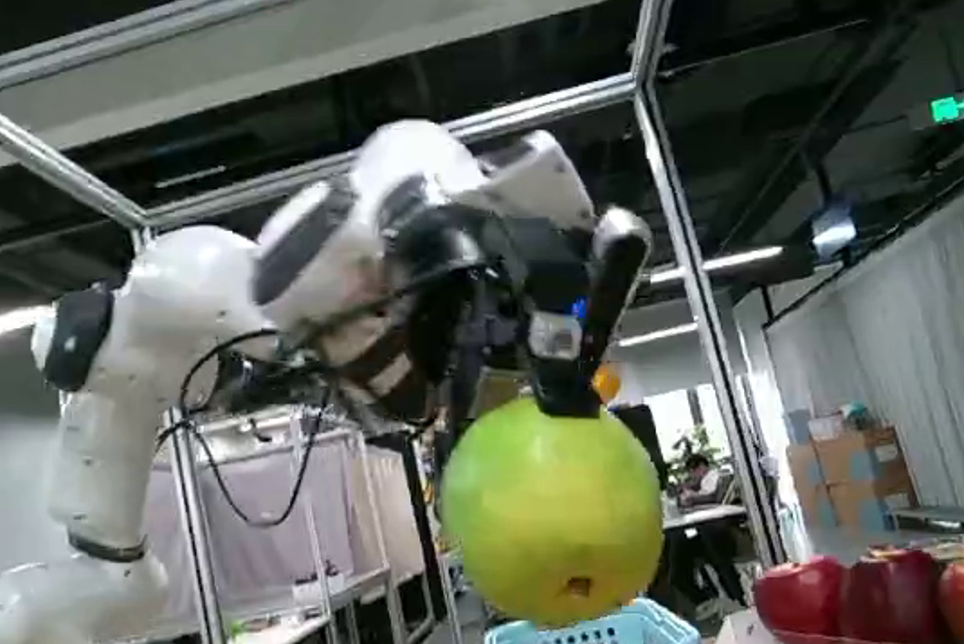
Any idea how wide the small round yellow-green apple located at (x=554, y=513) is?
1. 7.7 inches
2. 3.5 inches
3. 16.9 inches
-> 2.
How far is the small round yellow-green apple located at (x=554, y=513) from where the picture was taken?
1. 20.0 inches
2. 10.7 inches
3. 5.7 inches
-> 2.
